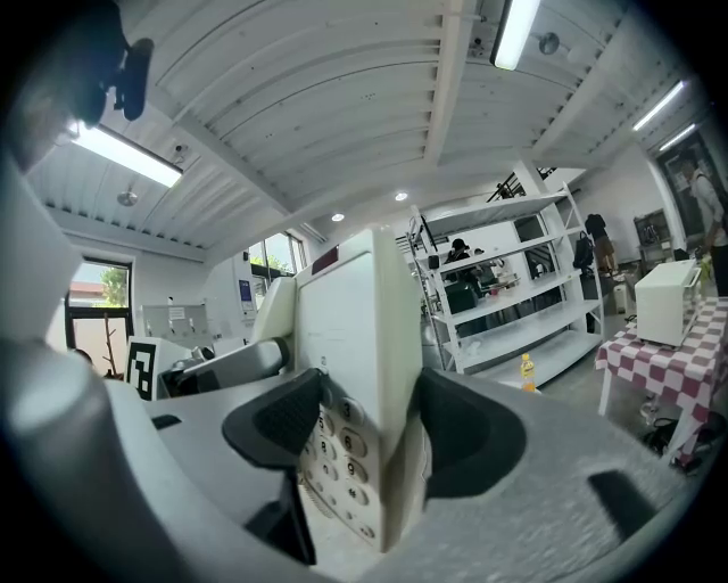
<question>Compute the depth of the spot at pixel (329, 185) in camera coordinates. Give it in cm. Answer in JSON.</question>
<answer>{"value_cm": 203.2}</answer>
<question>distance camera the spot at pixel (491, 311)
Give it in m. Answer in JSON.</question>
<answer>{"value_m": 1.184}</answer>
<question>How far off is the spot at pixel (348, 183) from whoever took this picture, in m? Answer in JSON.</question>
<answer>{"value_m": 1.985}</answer>
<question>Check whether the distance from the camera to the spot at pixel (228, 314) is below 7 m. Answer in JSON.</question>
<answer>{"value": true}</answer>
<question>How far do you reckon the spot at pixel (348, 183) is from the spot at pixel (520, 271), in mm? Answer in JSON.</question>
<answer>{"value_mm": 4359}</answer>
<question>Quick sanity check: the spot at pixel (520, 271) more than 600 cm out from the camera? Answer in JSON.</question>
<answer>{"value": false}</answer>
